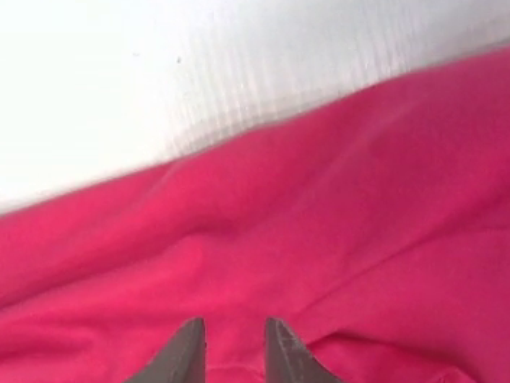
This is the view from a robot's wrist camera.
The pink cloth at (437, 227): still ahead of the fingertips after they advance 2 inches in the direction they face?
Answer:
Yep.
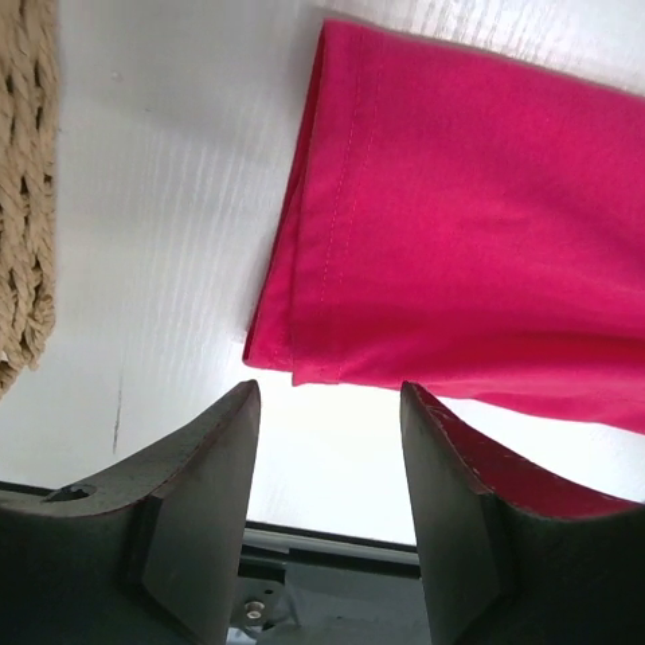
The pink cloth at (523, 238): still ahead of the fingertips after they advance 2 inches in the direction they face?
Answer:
Yep.
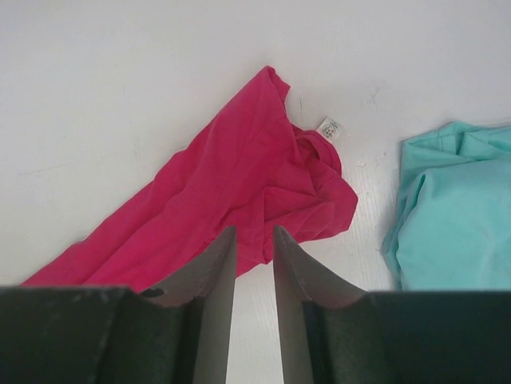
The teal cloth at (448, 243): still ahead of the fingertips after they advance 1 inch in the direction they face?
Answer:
Yep.
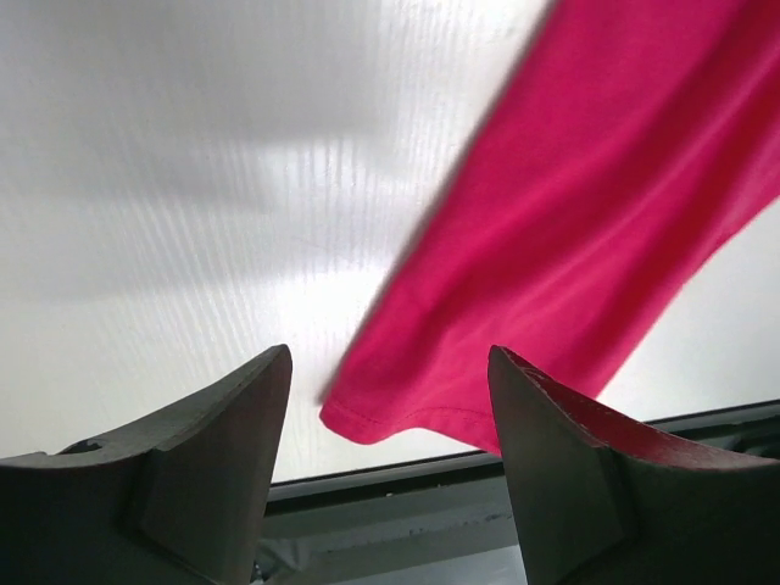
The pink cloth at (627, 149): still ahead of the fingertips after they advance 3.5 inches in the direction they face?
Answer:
Nope.
